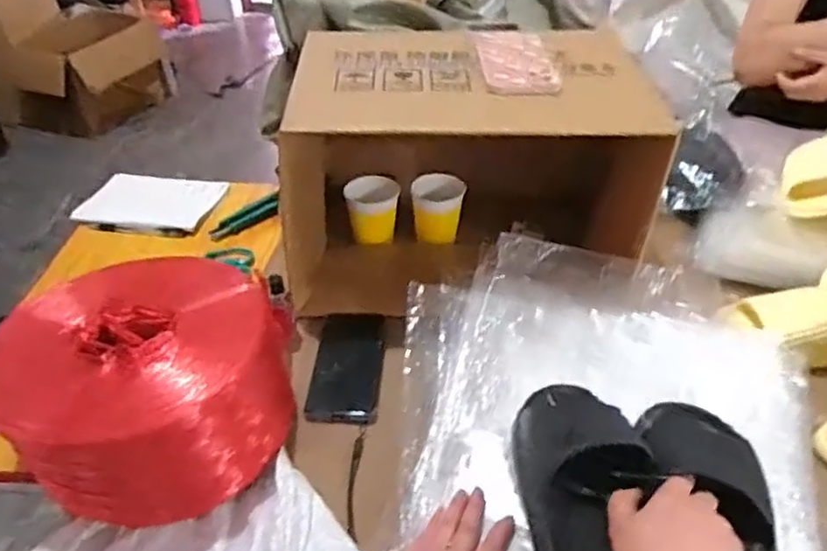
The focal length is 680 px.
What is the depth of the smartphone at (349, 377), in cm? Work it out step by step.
Edges: (353, 315), (339, 423)
Actual size parallel to the image plane ≈ 12.5 cm
Size in pixels = √((353 − 339)² + (423 − 315)²) = 109 px
Distance from the camera = focal length × actual size / size in pixels = 680 × 12.5 / 109 = 78.0 cm
